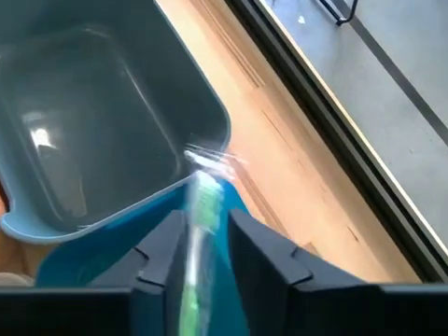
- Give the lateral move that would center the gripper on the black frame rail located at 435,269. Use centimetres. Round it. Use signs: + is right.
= 20
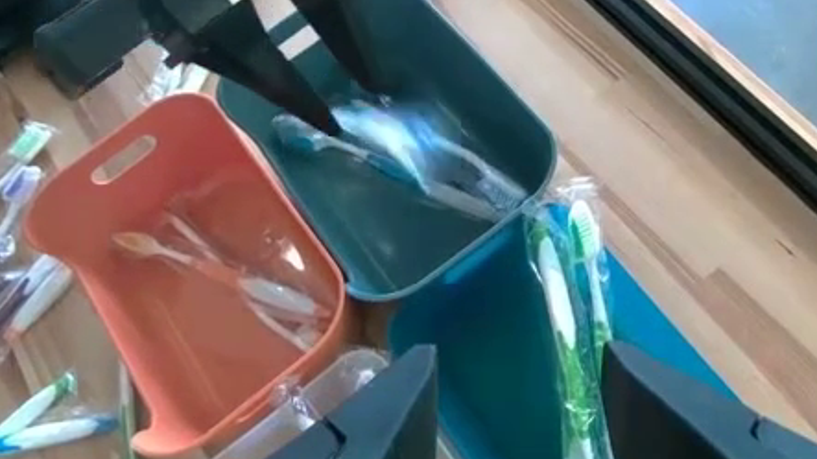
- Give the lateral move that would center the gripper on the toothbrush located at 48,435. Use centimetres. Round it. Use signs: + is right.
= -30
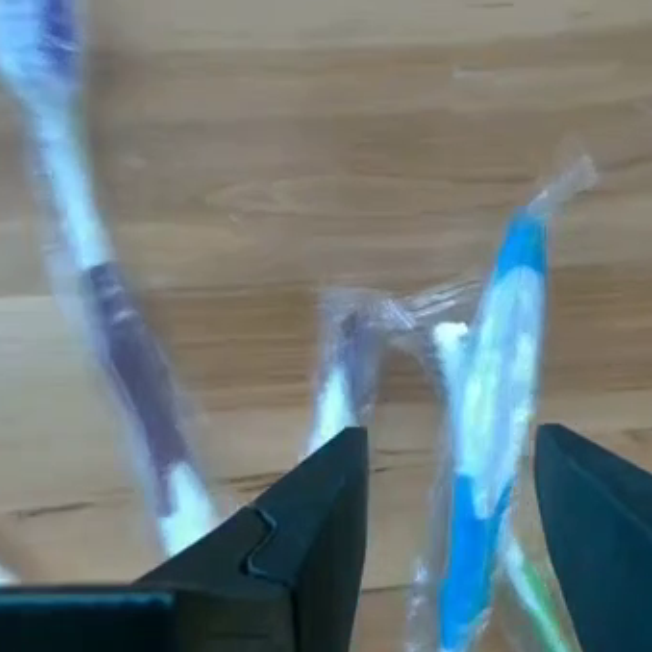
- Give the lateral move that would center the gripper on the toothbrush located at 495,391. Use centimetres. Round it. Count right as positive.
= 1
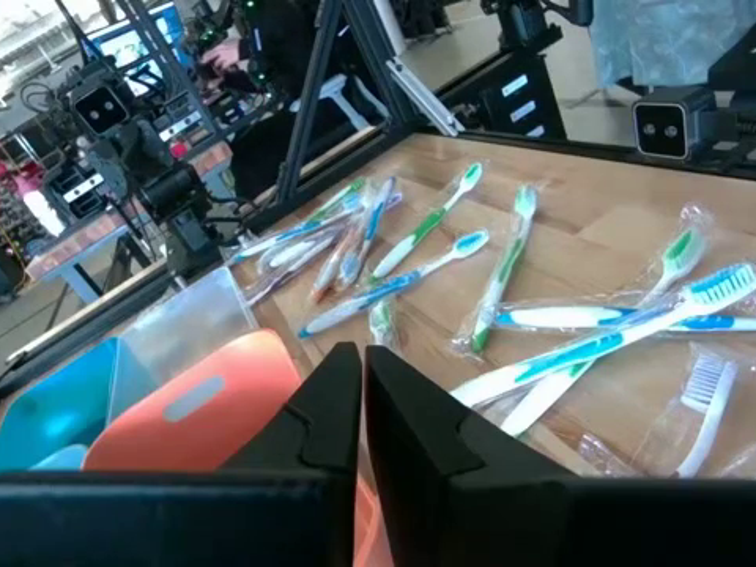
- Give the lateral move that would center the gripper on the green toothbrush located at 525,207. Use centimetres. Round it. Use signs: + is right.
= 17
